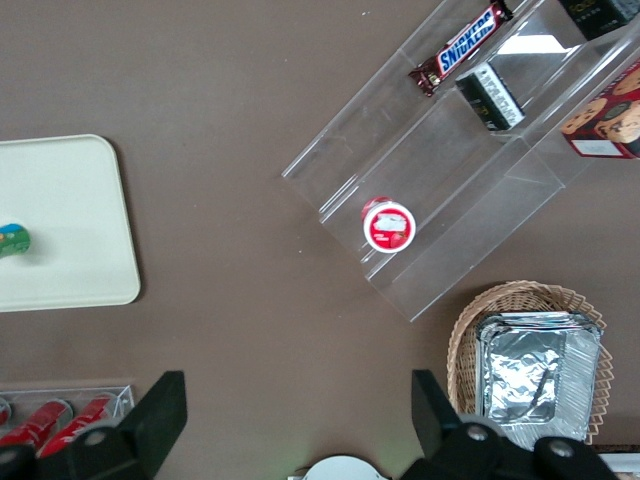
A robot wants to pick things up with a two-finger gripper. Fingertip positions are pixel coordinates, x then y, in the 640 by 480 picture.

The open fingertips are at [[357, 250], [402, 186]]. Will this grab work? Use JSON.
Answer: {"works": true}

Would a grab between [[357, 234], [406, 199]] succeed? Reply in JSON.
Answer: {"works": true}

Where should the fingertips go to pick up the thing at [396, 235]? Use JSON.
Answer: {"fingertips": [[359, 242], [413, 204]]}

